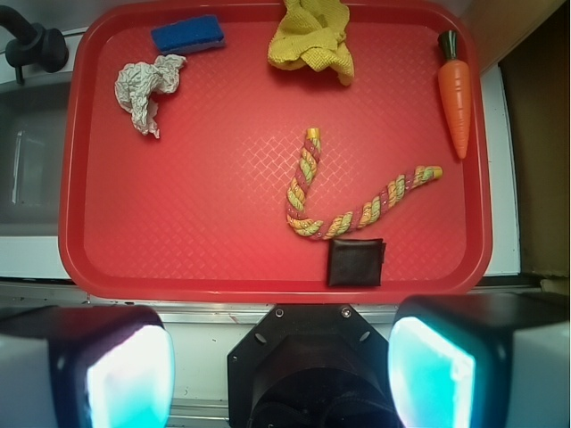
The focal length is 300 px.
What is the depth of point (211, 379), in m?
0.291
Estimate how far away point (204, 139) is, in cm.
30.3
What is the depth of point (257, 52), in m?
0.309
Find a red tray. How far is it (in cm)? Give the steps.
Pixel: (267, 268)
Endpoints: (65, 152), (485, 152)
Span in pixels = 485 − 65 = 420 px
Actual span ≈ 42.4 cm
Depth = focal length × actual span / span in pixels = 300 × 42.4 / 420 = 30.3 cm
